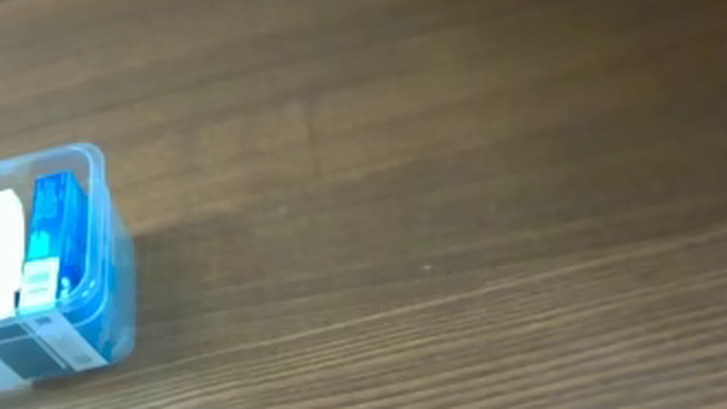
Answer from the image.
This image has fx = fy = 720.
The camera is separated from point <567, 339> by 45.7 cm.
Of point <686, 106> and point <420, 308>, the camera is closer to point <420, 308>.
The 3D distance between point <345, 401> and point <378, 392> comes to 2.1 cm.
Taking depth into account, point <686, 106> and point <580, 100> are 7.3 cm apart.
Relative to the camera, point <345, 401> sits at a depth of 44.5 cm.
